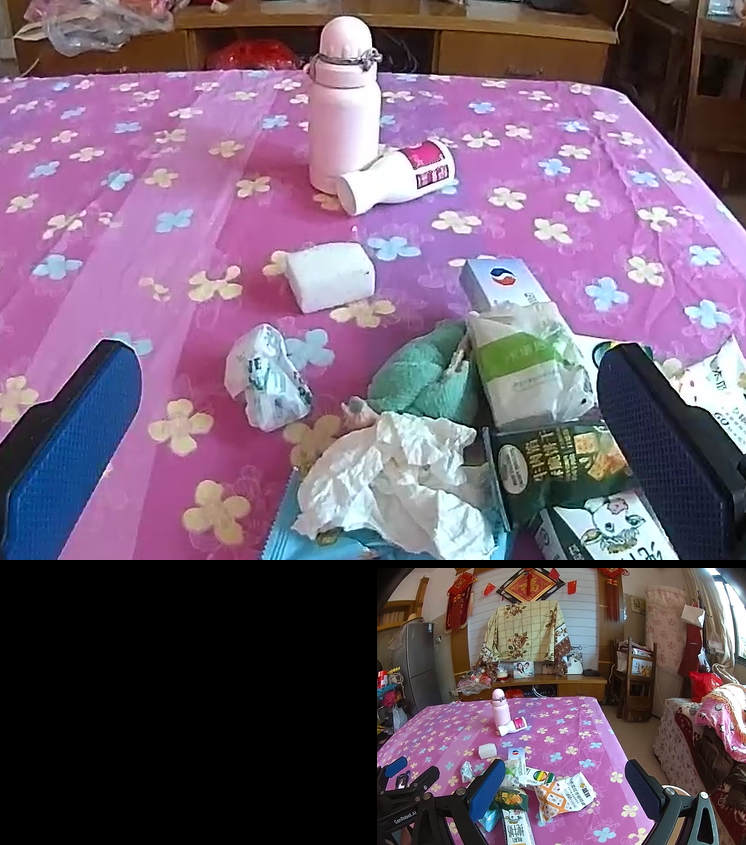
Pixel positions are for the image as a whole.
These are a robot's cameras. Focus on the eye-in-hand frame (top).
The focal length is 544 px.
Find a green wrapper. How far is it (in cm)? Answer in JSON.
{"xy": [422, 383], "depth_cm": 27.6}
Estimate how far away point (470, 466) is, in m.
0.248
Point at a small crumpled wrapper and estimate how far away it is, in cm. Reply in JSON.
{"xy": [268, 378], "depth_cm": 29.8}
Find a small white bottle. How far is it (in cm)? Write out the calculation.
Pixel: (400, 176)
Edges: (336, 191), (454, 159)
Apparent span = √((454 − 336)² + (191 − 159)²) = 122 px
Actual span ≈ 11.7 cm
Distance from the camera = focal length × actual span / apparent span = 544 × 11.7 / 122 = 52.2 cm
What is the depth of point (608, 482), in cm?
21.7
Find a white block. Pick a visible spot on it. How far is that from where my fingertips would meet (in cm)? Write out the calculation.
Where the fingertips would meet: pixel (369, 342), depth ≈ 13.1 cm
White block: pixel (330, 277), depth ≈ 38.3 cm
Forward = object depth − fingertip depth = 38.3 − 13.1 = 25.2 cm
Right of the fingertips ≈ -2.9 cm
Down from the fingertips ≈ 2.0 cm
Total distance = √(forward² + right² + down²) = √(25.2² + (-2.9)² + 2.0²) = 25.4 cm
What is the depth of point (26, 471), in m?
0.063
